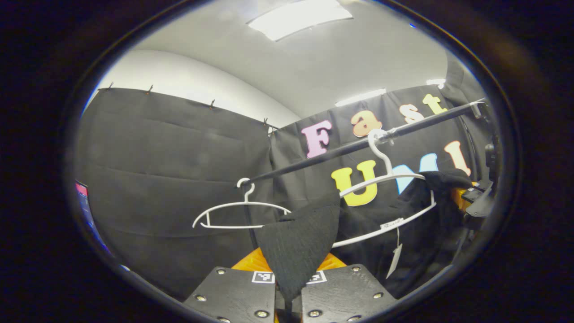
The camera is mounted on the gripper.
[request] the depth at the spot at <276, 203> in cm? Roughly is fine.
[reply] Its depth is about 117 cm.
[request] the depth at the spot at <211, 240> in cm? Roughly is fine.
[reply] Its depth is about 68 cm.
[request] the depth at the spot at <320, 176> in cm? Roughly is fine.
[reply] Its depth is about 109 cm.
[request] the depth at the spot at <353, 69> in cm? Roughly is fine.
[reply] Its depth is about 171 cm.
[request] the depth at the spot at <315, 182> in cm? Roughly is fine.
[reply] Its depth is about 109 cm.
[request] the depth at the spot at <271, 212> in cm? Roughly is fine.
[reply] Its depth is about 111 cm.
[request] How far does the camera sit from the spot at <342, 166> in cm? Roughly is fine.
[reply] That's 100 cm.
